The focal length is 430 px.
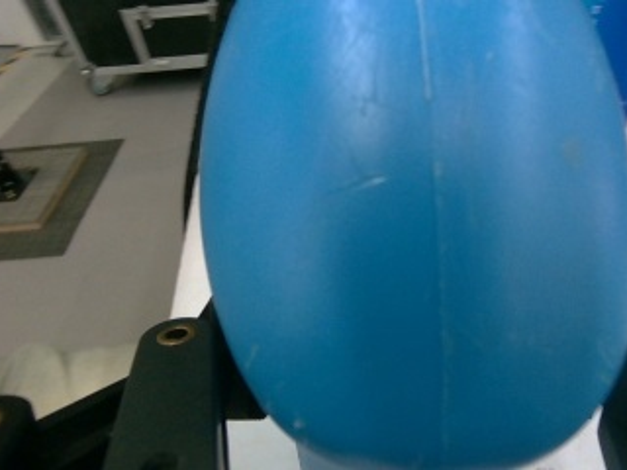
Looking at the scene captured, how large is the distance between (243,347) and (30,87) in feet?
8.020

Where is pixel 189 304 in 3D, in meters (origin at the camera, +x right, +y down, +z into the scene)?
(-0.077, 0.044, 0.275)

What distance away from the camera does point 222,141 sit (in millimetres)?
62

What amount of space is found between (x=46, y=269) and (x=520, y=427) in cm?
137.8

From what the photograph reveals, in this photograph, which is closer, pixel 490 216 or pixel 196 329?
pixel 490 216

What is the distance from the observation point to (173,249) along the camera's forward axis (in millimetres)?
1211

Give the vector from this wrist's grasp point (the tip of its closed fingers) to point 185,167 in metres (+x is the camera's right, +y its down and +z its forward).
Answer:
(-0.448, -0.235, 1.371)

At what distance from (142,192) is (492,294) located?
1476 mm

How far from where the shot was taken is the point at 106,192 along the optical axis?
1426mm

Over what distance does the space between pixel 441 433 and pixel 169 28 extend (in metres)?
1.925

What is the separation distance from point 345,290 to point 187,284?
252 mm

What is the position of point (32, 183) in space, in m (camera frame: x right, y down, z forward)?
(-0.908, -0.169, 1.464)

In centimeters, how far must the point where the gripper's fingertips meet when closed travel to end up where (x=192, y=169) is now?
29.6

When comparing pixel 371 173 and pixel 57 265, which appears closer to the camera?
pixel 371 173

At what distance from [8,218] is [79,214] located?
0.632 feet

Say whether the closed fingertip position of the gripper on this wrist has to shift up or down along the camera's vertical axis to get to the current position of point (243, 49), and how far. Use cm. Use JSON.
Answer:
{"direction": "up", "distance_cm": 3.2}

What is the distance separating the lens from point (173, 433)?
0.056 meters

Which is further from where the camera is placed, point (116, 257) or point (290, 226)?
point (116, 257)

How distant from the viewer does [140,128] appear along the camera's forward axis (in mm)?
1691

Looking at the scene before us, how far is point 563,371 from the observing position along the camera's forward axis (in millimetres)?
54

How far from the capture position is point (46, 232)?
131.9 cm

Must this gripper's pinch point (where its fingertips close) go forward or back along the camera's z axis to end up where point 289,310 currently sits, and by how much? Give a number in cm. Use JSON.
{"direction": "back", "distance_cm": 5.5}

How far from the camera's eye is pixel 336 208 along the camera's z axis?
0.051 m

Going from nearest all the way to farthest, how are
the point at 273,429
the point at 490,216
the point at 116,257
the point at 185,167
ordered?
the point at 490,216 < the point at 273,429 < the point at 116,257 < the point at 185,167

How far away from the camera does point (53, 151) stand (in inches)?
62.52

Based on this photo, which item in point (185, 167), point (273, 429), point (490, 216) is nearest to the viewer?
point (490, 216)

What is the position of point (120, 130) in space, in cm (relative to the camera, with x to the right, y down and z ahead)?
(-73.3, -40.2, 169.7)
